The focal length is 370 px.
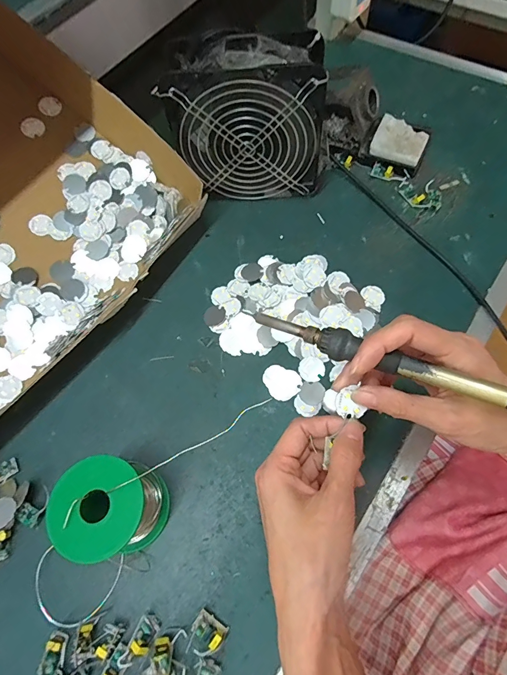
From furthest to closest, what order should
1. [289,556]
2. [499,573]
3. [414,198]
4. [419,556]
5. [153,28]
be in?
[153,28] > [414,198] > [419,556] > [499,573] > [289,556]

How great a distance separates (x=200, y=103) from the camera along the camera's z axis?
1.119ft

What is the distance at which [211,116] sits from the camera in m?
0.352

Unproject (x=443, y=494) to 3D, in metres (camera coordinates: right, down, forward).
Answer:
(0.202, 0.166, 0.395)

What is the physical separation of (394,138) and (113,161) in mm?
333

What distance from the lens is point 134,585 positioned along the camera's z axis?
30.4 centimetres

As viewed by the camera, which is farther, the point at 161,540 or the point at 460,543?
the point at 460,543

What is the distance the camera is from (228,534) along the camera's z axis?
31.6 centimetres

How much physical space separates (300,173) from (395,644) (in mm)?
487

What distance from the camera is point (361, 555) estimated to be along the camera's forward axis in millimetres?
301

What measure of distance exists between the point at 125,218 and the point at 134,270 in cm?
5.9

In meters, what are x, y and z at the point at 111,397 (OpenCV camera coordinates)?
(-0.140, 0.060, 0.368)

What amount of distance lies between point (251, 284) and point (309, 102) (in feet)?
0.590

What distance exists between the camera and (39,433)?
14.20 inches

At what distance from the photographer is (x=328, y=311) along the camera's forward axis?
378 mm

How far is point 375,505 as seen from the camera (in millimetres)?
314

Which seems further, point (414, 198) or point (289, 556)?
point (414, 198)

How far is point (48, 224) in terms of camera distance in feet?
1.355

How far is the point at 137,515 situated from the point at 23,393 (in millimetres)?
200

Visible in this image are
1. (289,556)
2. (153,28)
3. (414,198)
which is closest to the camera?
(289,556)

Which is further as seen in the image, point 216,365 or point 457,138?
point 457,138

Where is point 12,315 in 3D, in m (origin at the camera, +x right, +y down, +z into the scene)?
(-0.249, -0.022, 0.384)

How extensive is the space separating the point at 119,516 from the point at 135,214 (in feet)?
1.026
